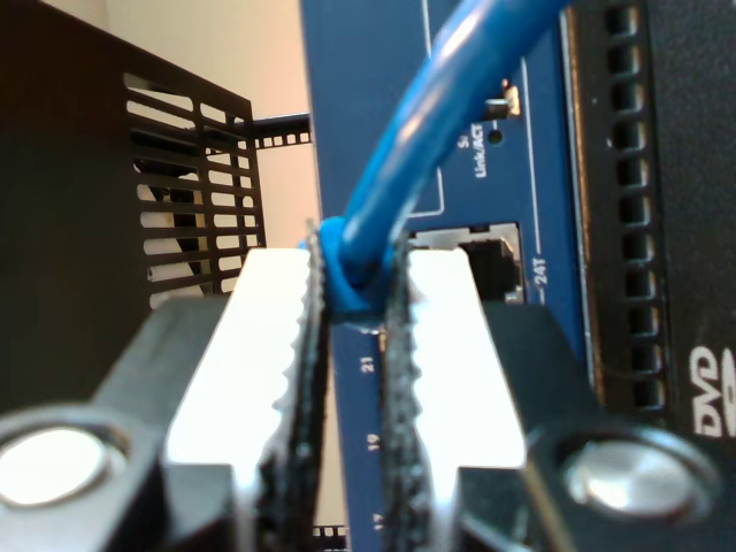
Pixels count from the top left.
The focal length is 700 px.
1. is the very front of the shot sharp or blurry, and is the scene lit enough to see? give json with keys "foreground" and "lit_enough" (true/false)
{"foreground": "blurry", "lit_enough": true}
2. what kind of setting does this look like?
computer or networking gear up close
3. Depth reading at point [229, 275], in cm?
48.2
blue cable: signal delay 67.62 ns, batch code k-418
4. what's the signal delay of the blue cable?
67.62 ns
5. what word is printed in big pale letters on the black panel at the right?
dvd
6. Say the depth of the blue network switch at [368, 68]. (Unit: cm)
12.3
